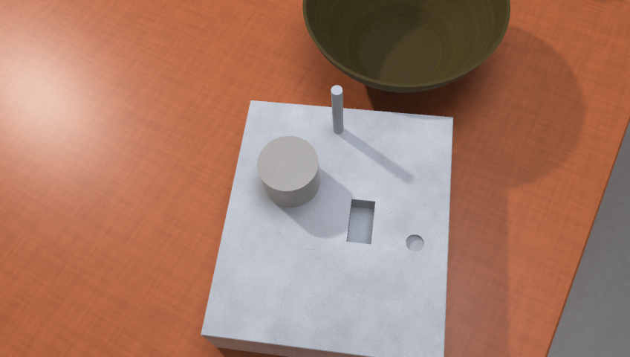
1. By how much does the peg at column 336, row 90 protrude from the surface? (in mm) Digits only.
56
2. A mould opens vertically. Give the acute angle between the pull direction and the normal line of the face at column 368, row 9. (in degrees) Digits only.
50
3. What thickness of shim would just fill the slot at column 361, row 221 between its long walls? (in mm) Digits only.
18
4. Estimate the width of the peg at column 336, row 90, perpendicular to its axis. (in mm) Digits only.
8
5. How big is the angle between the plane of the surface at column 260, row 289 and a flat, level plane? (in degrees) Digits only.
0
